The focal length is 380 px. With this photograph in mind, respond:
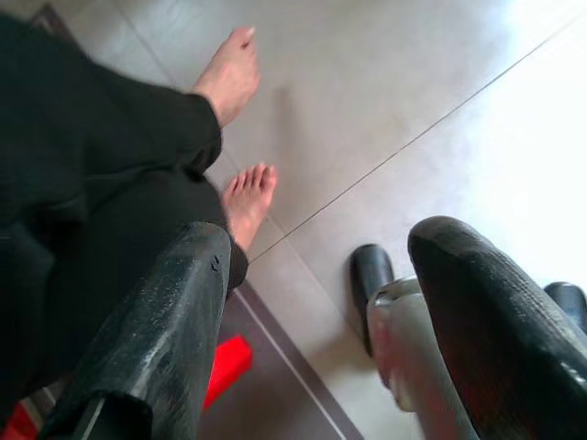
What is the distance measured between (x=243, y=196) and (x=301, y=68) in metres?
0.261

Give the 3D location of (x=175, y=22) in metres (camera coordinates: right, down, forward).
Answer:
(-0.248, -0.399, 0.756)

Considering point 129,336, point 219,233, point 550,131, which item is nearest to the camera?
point 129,336

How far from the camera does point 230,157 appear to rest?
70.7 centimetres

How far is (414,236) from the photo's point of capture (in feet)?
0.326

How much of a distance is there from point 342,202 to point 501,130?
297 millimetres

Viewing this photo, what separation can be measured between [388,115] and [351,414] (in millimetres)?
538

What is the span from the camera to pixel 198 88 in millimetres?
479

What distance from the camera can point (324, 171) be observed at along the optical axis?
681mm

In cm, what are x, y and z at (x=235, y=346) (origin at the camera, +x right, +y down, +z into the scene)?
(-11.2, 23.1, 67.0)

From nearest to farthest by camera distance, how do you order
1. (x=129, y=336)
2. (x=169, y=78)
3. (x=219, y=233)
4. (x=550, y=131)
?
(x=129, y=336) < (x=219, y=233) < (x=550, y=131) < (x=169, y=78)

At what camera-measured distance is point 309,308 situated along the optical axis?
2.216 feet

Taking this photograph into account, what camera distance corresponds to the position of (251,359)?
2.244 feet

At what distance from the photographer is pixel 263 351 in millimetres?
683

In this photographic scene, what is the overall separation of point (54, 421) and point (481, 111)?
2.364 feet

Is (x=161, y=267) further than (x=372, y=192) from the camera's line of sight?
No

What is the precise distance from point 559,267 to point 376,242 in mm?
302

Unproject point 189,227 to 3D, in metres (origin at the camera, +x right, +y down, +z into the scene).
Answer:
(-0.026, 0.002, 0.090)

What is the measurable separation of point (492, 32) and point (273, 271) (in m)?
0.572

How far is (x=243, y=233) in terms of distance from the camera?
0.648 metres

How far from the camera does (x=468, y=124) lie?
64.6 centimetres

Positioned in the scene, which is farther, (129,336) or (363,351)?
(363,351)

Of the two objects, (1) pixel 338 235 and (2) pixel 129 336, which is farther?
(1) pixel 338 235
